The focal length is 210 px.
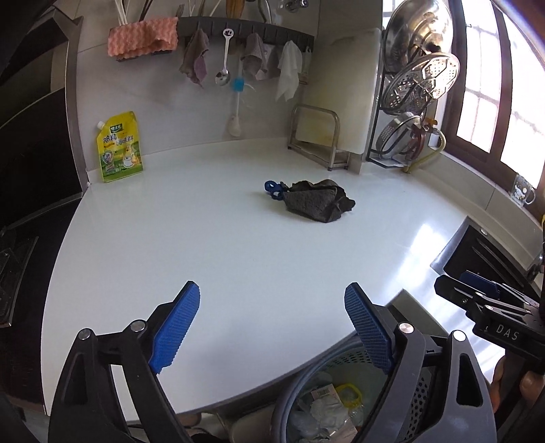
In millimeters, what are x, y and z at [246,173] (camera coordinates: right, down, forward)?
(-62, -130, 486)

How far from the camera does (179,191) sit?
40.0cm

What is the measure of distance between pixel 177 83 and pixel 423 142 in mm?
698

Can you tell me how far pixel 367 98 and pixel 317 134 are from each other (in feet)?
0.641

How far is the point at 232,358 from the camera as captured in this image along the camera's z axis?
0.533ft

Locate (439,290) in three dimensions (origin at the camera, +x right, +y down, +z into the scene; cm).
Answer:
(14.2, 5.3, 13.1)

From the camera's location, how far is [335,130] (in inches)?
19.14

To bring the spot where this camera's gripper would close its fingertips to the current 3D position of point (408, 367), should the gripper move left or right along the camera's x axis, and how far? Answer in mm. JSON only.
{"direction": "right", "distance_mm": 46}

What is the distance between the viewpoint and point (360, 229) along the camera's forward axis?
343 mm

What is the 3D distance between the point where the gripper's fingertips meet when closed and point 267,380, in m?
0.101

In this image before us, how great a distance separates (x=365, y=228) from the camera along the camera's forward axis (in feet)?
1.138

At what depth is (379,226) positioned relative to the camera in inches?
14.09

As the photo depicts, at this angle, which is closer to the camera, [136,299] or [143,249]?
[136,299]

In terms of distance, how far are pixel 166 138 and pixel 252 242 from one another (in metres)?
0.433

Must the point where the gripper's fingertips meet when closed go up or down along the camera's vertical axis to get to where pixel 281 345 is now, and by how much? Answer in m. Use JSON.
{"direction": "down", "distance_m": 0.078}

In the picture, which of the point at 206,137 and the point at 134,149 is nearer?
the point at 134,149

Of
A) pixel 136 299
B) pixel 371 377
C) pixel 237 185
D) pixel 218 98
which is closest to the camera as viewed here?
pixel 136 299

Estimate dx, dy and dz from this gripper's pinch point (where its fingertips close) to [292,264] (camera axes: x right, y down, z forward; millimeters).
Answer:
(25, 13, 136)

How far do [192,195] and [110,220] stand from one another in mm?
174

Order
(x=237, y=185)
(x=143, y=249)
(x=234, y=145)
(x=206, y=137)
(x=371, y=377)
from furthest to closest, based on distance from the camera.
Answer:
(x=234, y=145)
(x=206, y=137)
(x=237, y=185)
(x=371, y=377)
(x=143, y=249)

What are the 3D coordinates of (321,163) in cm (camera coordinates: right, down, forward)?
(14.2, -19.0, 58.4)

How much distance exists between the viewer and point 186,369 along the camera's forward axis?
14.5 centimetres

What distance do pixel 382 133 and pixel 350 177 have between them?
0.532ft

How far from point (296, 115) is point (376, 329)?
693 millimetres

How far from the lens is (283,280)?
24.5 cm

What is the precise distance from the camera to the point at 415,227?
0.370 m

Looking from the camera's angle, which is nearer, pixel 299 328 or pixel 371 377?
pixel 299 328
